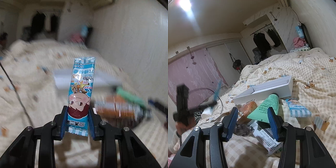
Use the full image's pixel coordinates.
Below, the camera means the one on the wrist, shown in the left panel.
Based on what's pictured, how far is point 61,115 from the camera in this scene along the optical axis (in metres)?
0.090

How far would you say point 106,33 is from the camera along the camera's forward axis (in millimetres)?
1030

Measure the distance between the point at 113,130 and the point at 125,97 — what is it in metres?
0.194

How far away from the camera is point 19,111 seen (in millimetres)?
183

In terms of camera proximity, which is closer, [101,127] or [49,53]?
[101,127]

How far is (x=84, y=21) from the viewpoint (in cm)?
166.8

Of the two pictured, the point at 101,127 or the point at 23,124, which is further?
the point at 23,124

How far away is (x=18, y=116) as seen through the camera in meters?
0.166

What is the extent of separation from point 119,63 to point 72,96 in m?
0.915

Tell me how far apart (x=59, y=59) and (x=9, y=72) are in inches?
13.27

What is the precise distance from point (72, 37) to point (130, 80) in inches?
54.90

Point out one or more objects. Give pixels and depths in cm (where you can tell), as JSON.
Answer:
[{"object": "black cable", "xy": [12, 82]}, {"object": "blue Pop Candy packet", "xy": [82, 85], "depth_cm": 12.0}]

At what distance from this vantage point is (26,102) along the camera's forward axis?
225mm

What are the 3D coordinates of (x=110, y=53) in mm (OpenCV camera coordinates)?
(370, -418, 1014)

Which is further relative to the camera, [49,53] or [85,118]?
[49,53]

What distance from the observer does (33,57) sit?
41.5 centimetres

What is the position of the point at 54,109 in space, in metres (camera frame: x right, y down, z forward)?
(-0.071, 0.062, 0.179)

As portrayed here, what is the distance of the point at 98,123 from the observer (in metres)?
0.078
